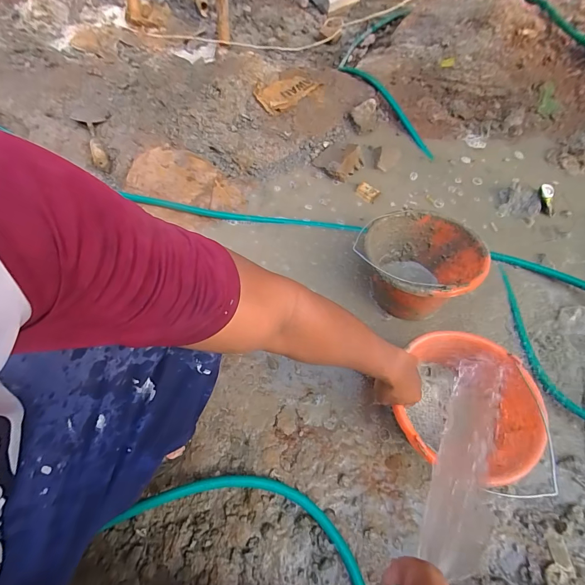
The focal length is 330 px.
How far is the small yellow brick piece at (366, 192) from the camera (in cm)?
90.4
